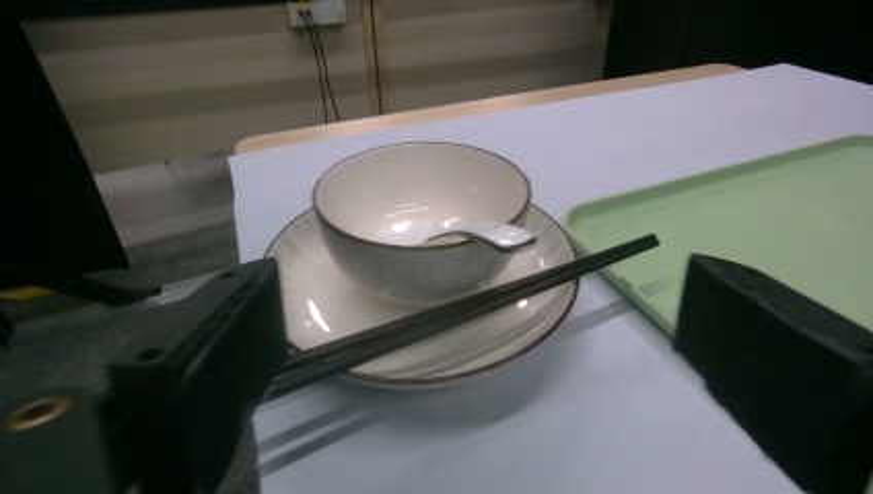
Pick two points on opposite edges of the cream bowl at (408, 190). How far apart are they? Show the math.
True size ≈ 9.6 cm
Opposite edges: (318, 223), (517, 223)
Apparent size = 517 - 318 = 199 px
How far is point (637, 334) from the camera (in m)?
0.250
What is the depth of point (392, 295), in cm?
22.2
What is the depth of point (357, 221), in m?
0.271
